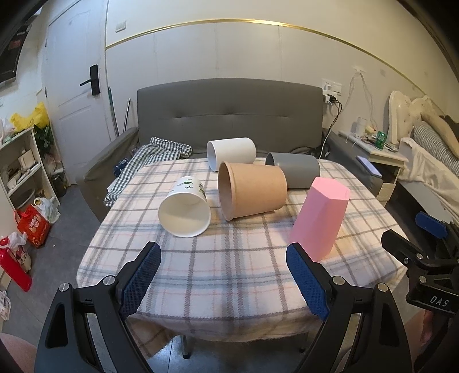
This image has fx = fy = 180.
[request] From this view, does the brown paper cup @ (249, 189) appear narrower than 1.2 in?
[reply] no
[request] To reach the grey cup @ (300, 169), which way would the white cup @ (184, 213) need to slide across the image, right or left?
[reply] right
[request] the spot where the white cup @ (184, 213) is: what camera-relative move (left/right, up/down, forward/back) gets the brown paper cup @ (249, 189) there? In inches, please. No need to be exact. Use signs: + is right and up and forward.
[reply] (-4, -1, +1)
